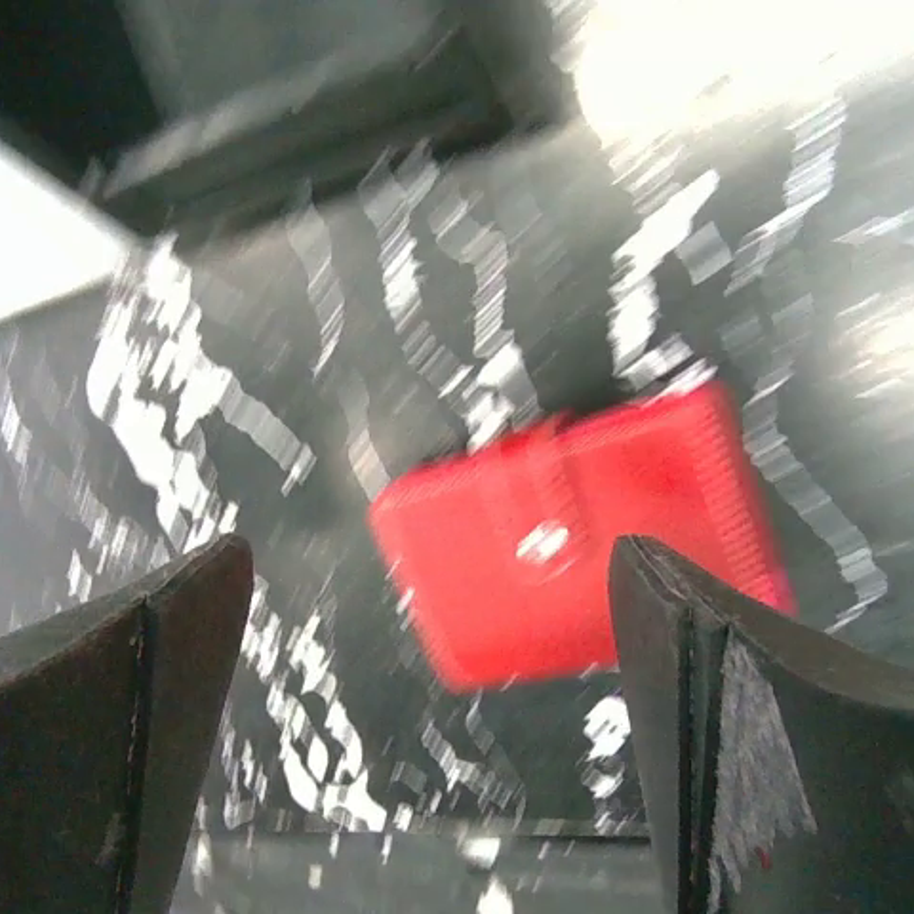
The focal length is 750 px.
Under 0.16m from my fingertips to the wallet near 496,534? Yes.
